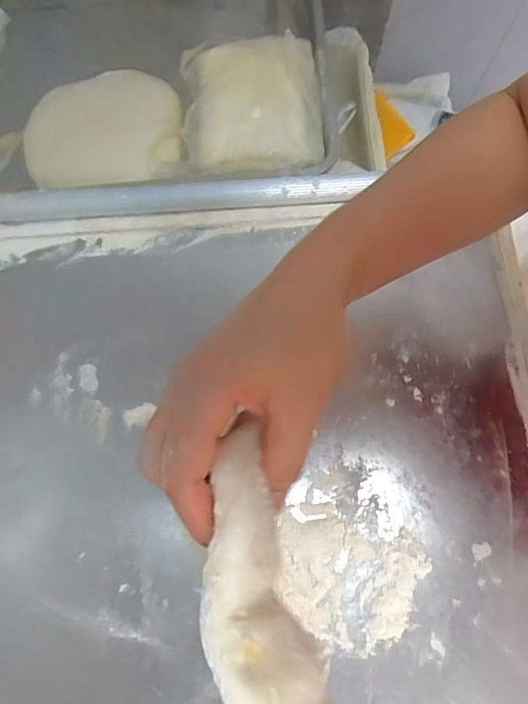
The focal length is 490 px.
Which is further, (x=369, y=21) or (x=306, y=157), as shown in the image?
(x=369, y=21)

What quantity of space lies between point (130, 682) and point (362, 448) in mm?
302

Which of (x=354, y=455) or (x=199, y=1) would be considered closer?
(x=354, y=455)

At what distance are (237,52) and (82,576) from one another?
0.62 m

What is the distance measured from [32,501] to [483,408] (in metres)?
0.46

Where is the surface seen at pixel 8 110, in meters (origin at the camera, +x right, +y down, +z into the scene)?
(-0.340, -0.323, 0.670)

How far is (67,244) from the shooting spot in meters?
0.55

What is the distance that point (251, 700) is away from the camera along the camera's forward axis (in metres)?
0.17

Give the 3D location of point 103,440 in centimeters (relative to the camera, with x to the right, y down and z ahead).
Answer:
(-16.0, 8.9, 49.8)

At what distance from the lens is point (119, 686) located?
450 millimetres

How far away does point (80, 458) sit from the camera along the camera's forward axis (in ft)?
1.63

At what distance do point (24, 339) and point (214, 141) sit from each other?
0.31m

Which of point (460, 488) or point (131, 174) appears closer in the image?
point (460, 488)

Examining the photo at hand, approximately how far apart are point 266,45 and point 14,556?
0.64m

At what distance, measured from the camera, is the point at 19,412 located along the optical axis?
50.4 centimetres

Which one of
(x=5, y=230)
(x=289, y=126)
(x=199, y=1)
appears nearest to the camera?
(x=5, y=230)

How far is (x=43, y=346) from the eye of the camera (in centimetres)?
51.0

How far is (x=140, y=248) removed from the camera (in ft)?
1.81

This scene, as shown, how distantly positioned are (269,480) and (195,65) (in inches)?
24.00

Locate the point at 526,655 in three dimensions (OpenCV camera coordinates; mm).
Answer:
(244, 282, 450)

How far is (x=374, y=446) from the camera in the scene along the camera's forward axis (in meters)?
0.50

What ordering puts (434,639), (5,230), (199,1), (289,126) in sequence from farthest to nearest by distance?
(199,1)
(289,126)
(5,230)
(434,639)

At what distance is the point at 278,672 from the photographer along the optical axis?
0.594 feet
